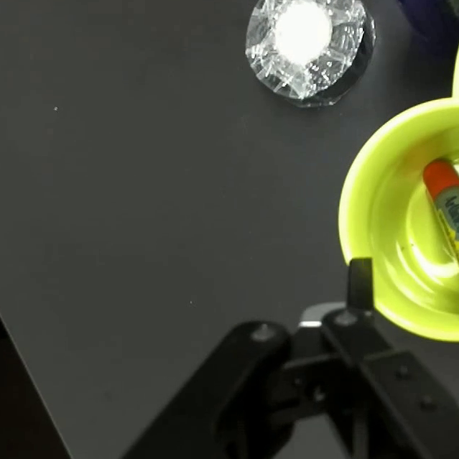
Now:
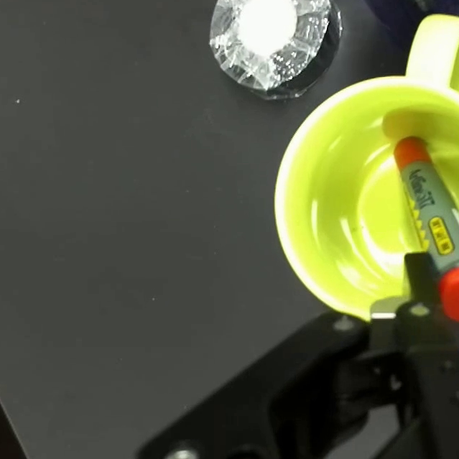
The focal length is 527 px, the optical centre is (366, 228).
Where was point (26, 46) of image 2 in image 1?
[63, 54]
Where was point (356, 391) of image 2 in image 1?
on the gripper
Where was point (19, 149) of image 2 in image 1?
[57, 156]
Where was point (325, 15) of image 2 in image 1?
[360, 25]
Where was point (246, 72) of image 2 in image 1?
[281, 82]
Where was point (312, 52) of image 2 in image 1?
[347, 62]
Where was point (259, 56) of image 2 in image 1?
[295, 65]
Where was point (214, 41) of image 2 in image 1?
[250, 51]
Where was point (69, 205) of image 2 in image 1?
[107, 210]
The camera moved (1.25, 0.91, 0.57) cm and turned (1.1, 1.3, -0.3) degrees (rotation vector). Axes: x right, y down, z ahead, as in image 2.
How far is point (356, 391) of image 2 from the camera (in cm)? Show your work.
Match in image 1: it moves with the camera, so can't triangulate
Estimated depth ≈ 12.1 cm
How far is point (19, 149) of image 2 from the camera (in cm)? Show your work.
Match in image 1: (57, 156)
Lens distortion: small
Without the rotation = (57, 156) rotated by (-1.1, -1.3, 0.3) degrees = (42, 164)
Shift in x = 42 - 19 = 23 px
Pixels from centre = 42 - 366 = -324 px
Depth = (focal length · move right - pixels from centre · move ahead) / shift = (527 · 1.25 - (-324) · 0.57) / 23 = (658.75 - (-184.68)) / 23 = 843.43 / 23 = 36.7 cm
